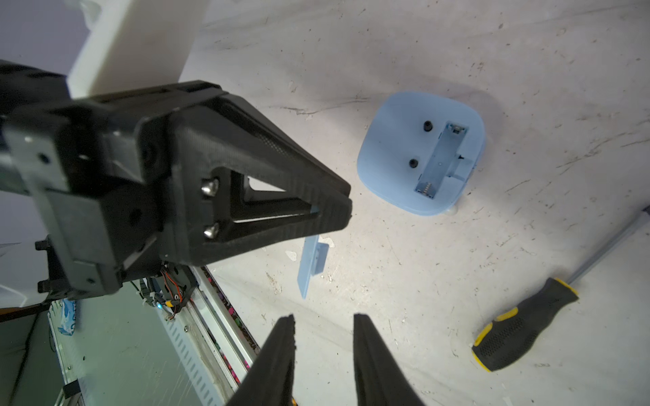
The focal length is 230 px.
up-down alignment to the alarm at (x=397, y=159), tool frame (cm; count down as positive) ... -2.8
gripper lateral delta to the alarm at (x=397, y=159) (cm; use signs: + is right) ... 6.5
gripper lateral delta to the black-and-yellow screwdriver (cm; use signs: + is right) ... 14.8
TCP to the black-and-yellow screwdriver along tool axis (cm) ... 5.0
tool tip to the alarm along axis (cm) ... 12.8
